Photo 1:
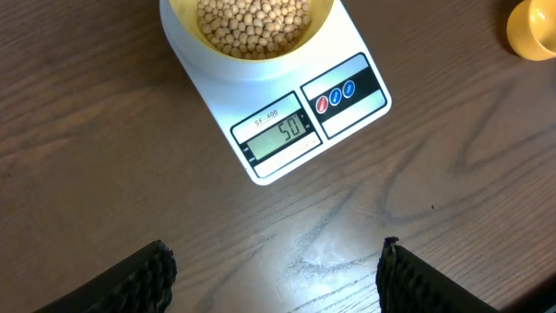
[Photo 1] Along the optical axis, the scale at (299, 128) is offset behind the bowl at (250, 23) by 4.0 centimetres.
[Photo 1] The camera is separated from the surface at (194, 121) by 28.3 centimetres.
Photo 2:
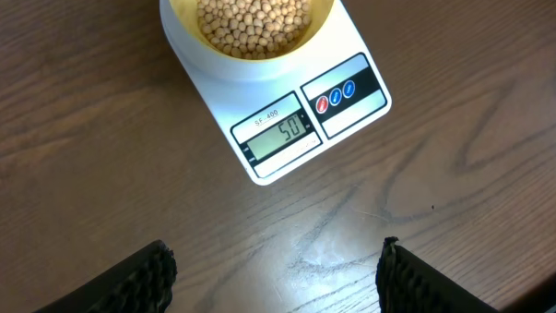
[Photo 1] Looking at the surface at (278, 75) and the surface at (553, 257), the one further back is the surface at (553, 257).
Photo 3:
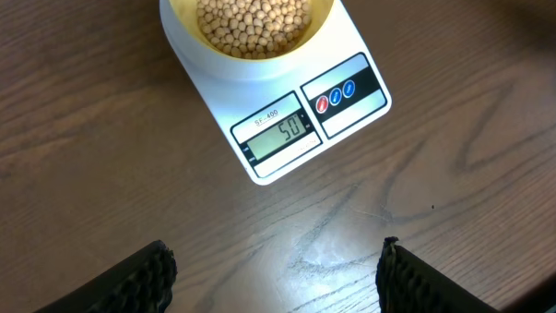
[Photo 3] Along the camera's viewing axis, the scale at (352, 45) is 27.1 centimetres out.
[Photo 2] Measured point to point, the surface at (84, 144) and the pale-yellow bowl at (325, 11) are 24.1 centimetres apart.
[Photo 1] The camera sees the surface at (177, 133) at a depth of 28.2 centimetres.
